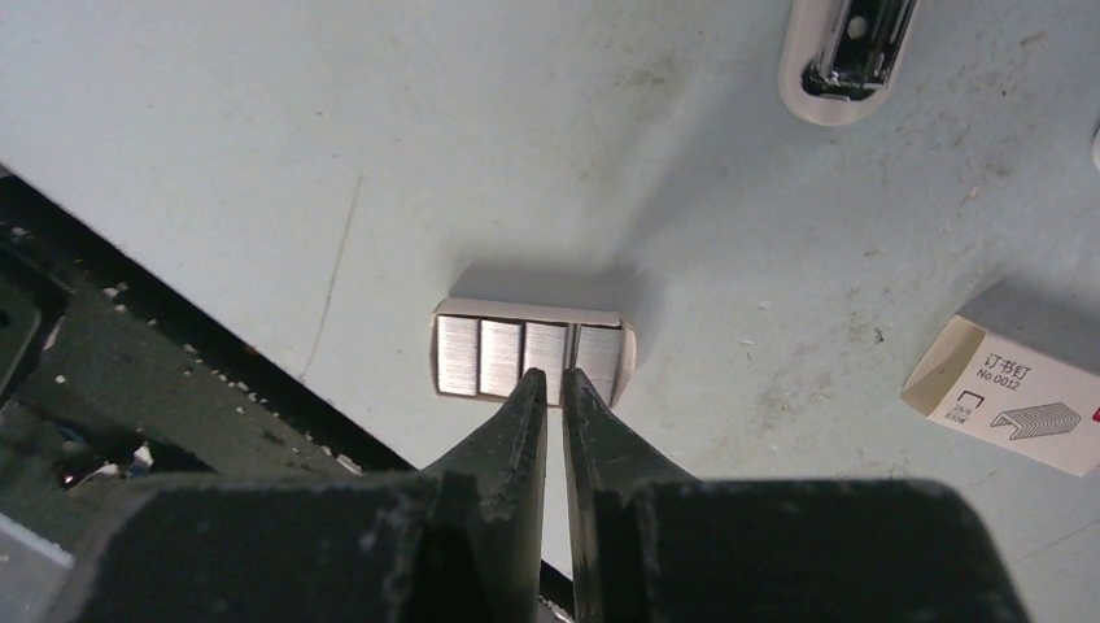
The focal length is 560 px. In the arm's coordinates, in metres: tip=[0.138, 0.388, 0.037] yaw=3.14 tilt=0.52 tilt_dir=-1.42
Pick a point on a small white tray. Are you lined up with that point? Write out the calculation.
Small white tray: pixel (627, 362)
Spot straight below the gripper: (559, 344)
Offset right in the image ≈ 0.021 m
Offset up in the image ≈ -0.005 m
Image right, in the arm's axes = (cos(yaw), sin(yaw)) = (cos(3.14), sin(3.14)) = (-1.000, 0.002)
Image up, in the arm's axes = (-sin(yaw), cos(yaw)) = (-0.002, -1.000)
Move = offset right × image right + offset up × image up = 0.021 × (-1.000, 0.002) + (-0.005) × (-0.002, -1.000) = (-0.021, 0.005) m
Target = tip + move = (0.138, 0.388) + (-0.021, 0.005) = (0.117, 0.393) m
Distance to move = √((-0.021)² + 0.005²) = 0.022 m
Lined up (within 0.02 m)? 0.022 ≥ 0.02, so no
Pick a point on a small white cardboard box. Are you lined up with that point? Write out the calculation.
Small white cardboard box: pixel (1013, 382)
Spot straight below the gripper: (559, 344)
Offset right in the image ≈ 0.130 m
Offset up in the image ≈ -0.007 m
Image right, in the arm's axes = (cos(yaw), sin(yaw)) = (cos(3.14), sin(3.14)) = (-1.000, 0.002)
Image up, in the arm's axes = (-sin(yaw), cos(yaw)) = (-0.002, -1.000)
Move = offset right × image right + offset up × image up = 0.130 × (-1.000, 0.002) + (-0.007) × (-0.002, -1.000) = (-0.130, 0.007) m
Target = tip + move = (0.138, 0.388) + (-0.130, 0.007) = (0.008, 0.395) m
Distance to move = √((-0.130)² + 0.007²) = 0.130 m
Lined up (within 0.02 m)? 0.130 ≥ 0.02, so no
